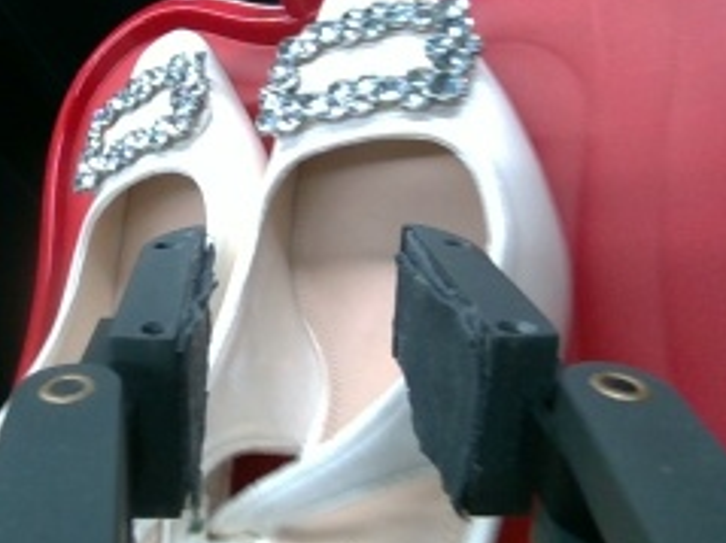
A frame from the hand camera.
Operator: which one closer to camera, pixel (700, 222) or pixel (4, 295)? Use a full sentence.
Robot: In this photo, of pixel (700, 222) and pixel (4, 295), the one closer to the camera is pixel (700, 222).
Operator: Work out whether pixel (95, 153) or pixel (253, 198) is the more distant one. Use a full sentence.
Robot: Of the two, pixel (95, 153) and pixel (253, 198), the farther is pixel (95, 153).
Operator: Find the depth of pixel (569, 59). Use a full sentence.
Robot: From the viewpoint of this photo, pixel (569, 59) is 7.7in away.
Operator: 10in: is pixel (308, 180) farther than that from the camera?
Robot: no
